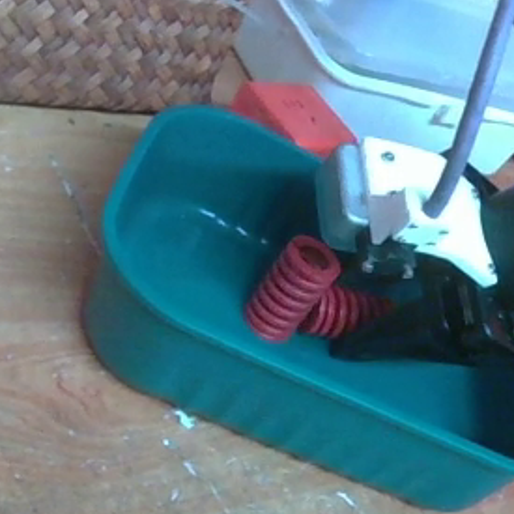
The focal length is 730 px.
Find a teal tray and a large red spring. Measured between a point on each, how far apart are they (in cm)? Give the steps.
Teal tray: pixel (212, 193), depth ~ 41.6 cm
Large red spring: pixel (303, 271), depth ~ 35.6 cm
Offset across the image ~ 7.1 cm
Depth offset = 41.6 - 35.6 = 6.0 cm
Straight-line distance = sqrt(offset across the image**2 + depth offset**2) = sqrt(7.1**2 + 6.0**2) = 9.3 cm
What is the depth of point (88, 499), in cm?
27.7
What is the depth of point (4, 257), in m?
0.335
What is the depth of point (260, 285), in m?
0.376
